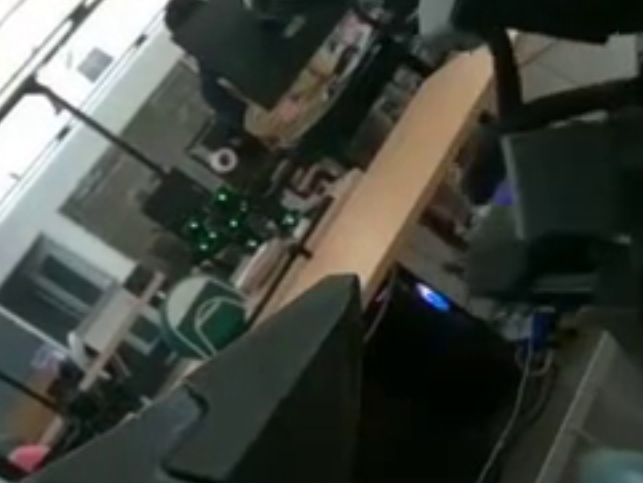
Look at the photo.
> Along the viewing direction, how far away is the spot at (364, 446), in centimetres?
239.5 centimetres.
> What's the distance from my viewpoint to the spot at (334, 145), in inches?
124.3 inches.
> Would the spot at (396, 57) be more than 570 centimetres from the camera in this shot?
Nope.
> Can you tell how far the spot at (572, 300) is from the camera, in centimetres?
30.9 centimetres.
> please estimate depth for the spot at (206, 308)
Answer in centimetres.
257.9 centimetres.
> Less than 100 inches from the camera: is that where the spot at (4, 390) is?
Nope.
